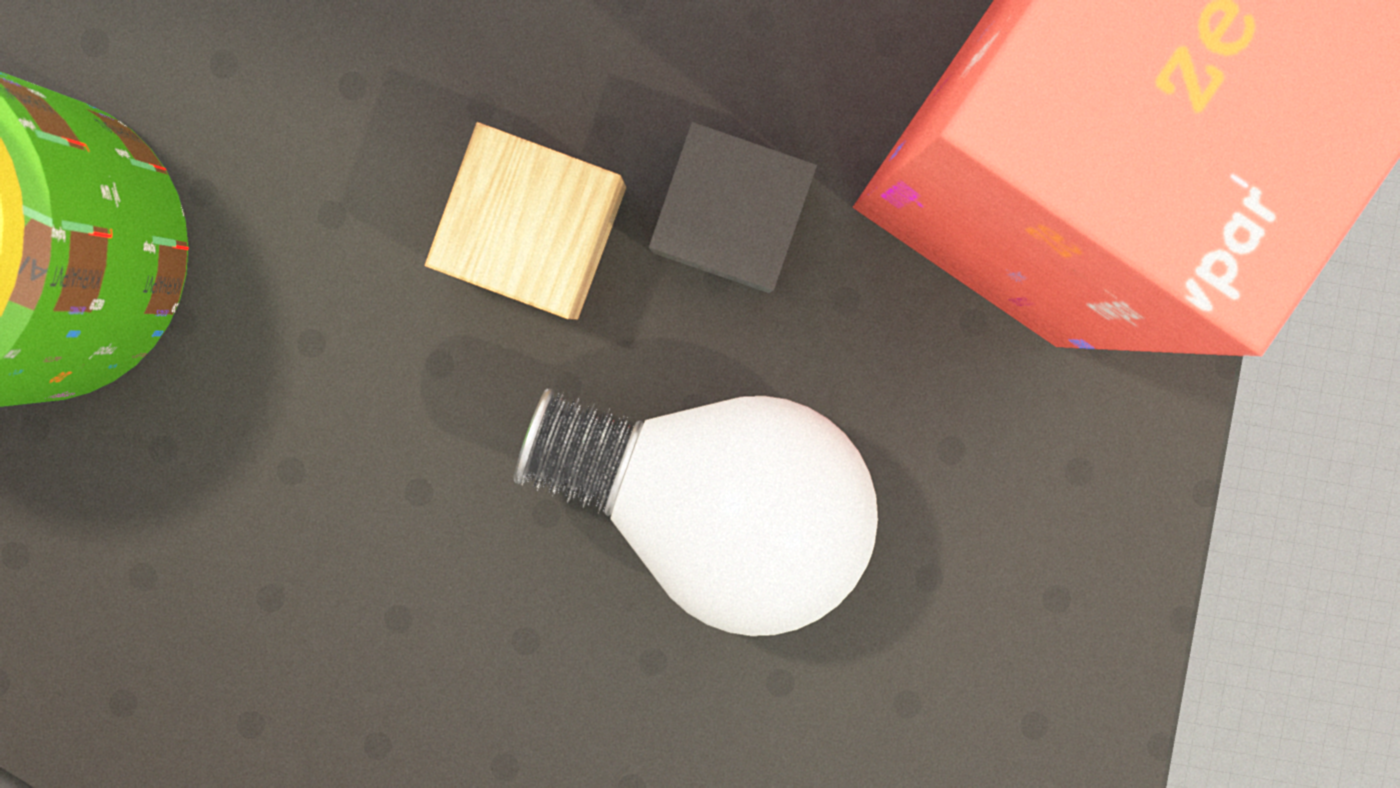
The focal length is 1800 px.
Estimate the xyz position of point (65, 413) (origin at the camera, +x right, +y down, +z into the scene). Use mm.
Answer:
(-169, 5, 478)

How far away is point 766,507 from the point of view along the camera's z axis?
1.376 ft

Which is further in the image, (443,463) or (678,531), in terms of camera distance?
(443,463)

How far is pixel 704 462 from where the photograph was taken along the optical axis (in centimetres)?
42.6

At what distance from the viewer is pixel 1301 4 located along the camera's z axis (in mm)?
299

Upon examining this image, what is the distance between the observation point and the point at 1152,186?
11.80 inches

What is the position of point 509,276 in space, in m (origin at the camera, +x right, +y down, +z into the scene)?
(-0.047, -0.029, 0.439)

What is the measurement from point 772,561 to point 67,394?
18.4 cm

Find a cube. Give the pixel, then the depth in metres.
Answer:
(732, 208), 0.443 metres

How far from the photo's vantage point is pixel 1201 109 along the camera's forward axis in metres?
0.30

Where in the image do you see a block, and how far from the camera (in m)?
[526,222], 0.439 m

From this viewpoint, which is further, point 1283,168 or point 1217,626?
point 1217,626

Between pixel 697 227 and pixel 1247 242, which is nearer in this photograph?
pixel 1247 242

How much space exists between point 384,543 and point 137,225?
10.7cm

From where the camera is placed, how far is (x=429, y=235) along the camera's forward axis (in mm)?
476

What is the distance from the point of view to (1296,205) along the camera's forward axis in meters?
0.30

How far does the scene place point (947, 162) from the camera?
32.0 centimetres

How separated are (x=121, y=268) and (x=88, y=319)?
0.054 feet

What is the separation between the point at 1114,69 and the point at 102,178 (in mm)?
233
